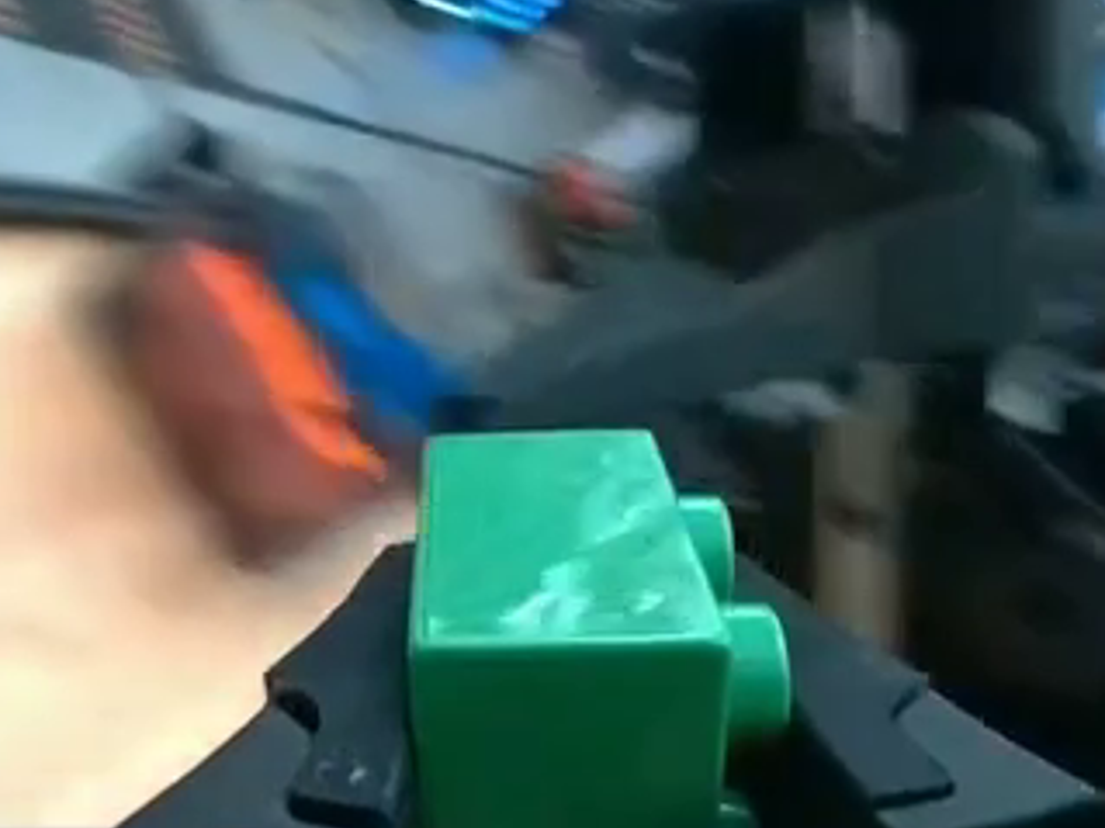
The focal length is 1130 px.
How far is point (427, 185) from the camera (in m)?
4.066
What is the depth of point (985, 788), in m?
0.062
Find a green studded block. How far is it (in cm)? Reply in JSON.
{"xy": [573, 694], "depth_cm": 6.8}
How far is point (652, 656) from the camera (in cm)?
6.7
